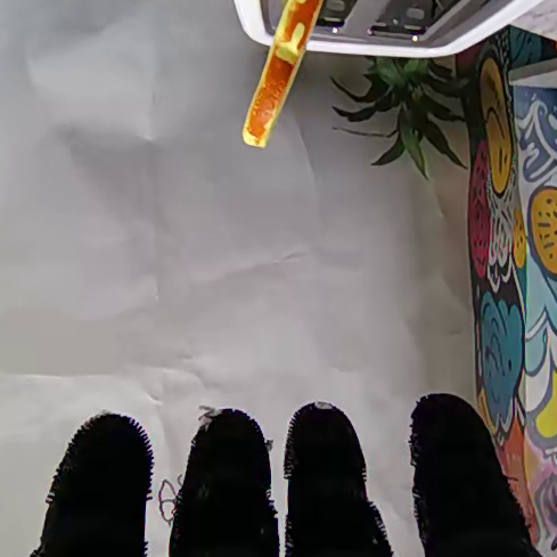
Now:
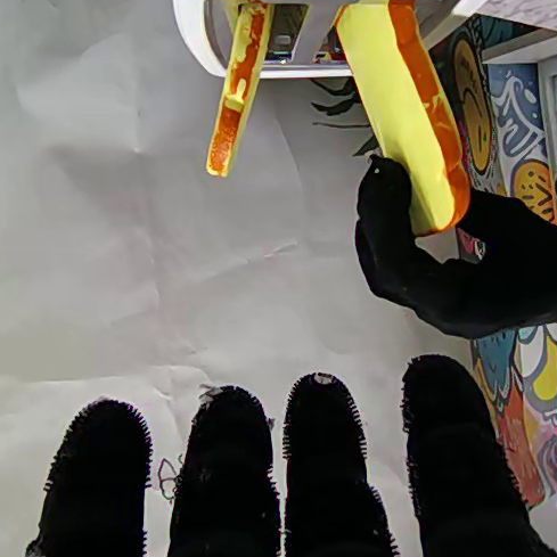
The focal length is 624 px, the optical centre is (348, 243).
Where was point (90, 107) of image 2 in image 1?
[103, 89]
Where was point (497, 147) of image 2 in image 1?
[516, 171]
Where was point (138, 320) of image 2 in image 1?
[133, 317]
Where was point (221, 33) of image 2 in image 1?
out of view
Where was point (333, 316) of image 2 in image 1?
[338, 330]
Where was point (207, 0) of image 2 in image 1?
out of view
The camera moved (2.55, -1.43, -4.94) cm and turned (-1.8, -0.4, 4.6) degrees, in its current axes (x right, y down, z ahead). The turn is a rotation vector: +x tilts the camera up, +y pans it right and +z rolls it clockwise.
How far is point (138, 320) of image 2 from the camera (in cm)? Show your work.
In image 1: (133, 317)
Lens distortion: small
Corrected for the turn = (133, 317) rotated by (1.8, 0.4, -4.6) degrees = (144, 314)
Shift in x = 144 − 138 = 6 px, too small to triangulate
Depth ≈ 86.0 cm
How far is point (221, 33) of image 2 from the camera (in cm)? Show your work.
In image 1: out of view, so can't triangulate
Depth ≈ 30.3 cm
